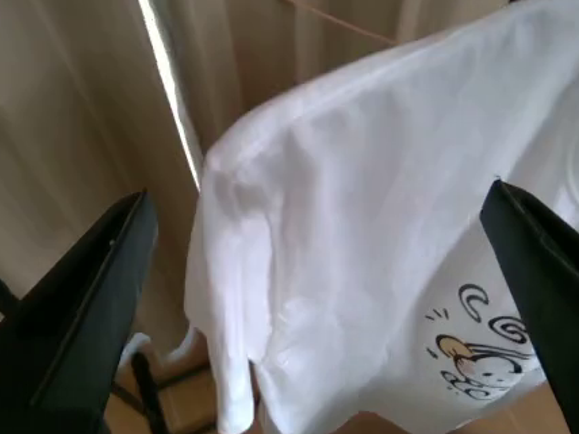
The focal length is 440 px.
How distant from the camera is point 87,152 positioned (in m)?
0.703

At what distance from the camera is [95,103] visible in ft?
2.131

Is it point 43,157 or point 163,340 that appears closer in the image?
point 43,157

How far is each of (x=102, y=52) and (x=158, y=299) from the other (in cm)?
65.7

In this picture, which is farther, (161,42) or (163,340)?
(163,340)

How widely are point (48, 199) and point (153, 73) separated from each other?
0.928 ft

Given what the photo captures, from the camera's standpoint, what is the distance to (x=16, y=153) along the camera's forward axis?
643 millimetres

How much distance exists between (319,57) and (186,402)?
0.984m

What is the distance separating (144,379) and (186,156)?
774 millimetres

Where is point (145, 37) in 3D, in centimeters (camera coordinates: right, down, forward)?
(-19.6, -24.4, 59.7)

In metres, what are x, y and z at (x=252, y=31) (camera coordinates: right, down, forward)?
(-0.056, -0.277, 0.660)

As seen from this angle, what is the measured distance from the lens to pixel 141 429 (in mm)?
1192

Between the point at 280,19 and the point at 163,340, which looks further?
the point at 163,340

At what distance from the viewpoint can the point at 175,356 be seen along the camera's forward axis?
1.294 meters

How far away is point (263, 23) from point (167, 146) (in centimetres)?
26.2

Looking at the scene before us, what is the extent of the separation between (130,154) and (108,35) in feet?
0.718

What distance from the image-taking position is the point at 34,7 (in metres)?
0.511

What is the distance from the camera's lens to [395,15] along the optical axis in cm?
73.6

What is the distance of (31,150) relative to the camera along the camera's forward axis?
651 mm

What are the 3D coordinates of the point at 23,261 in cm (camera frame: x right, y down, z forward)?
(-48.5, 8.2, 79.8)

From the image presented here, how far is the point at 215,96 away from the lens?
72.6cm
